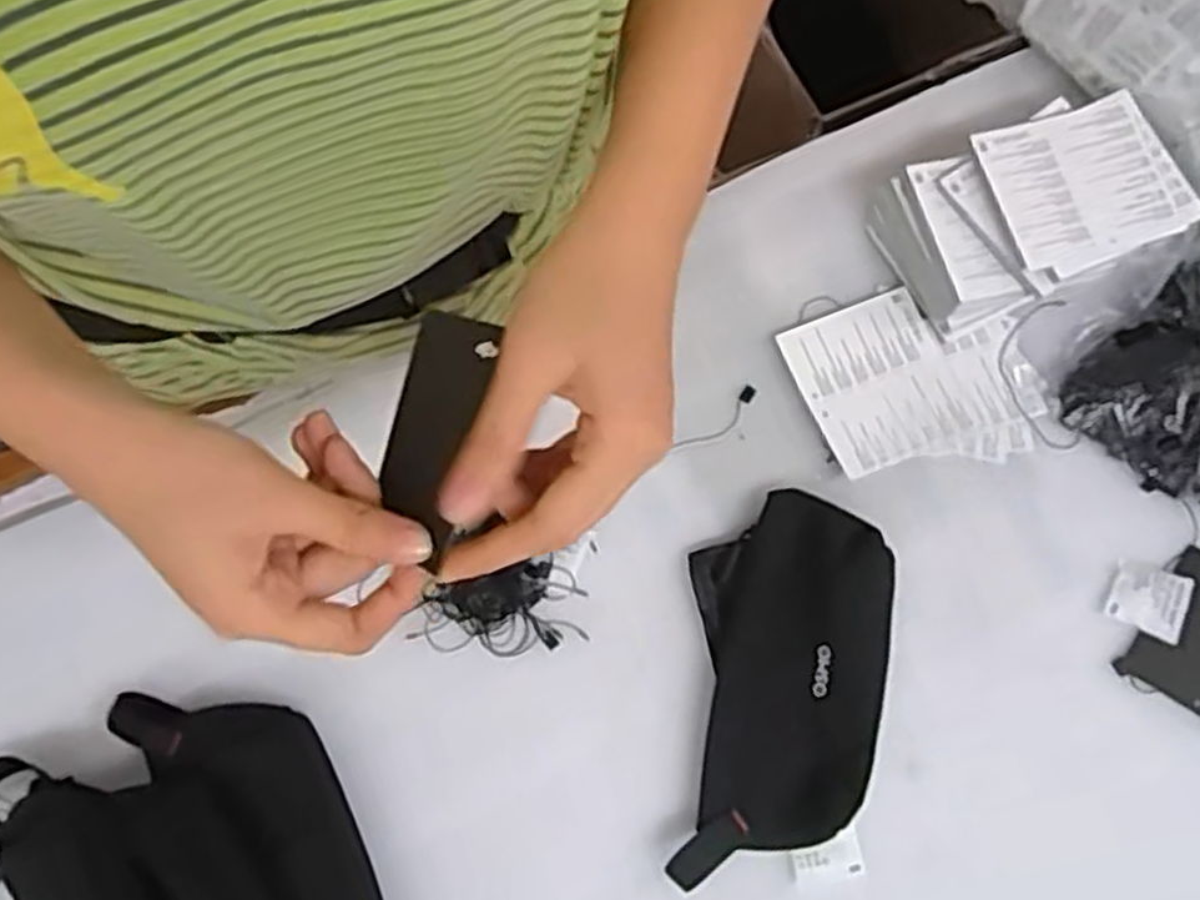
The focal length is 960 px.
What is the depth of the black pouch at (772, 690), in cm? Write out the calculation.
Endpoints: (797, 489), (772, 851)
True size ~ 19.5 cm
Size in the image = sqrt((797 - 772)**2 + (851 - 489)**2) = 363 px
Distance from the camera = focal length * true size / size in the image = 960 * 19.5 / 363 = 51.6 cm
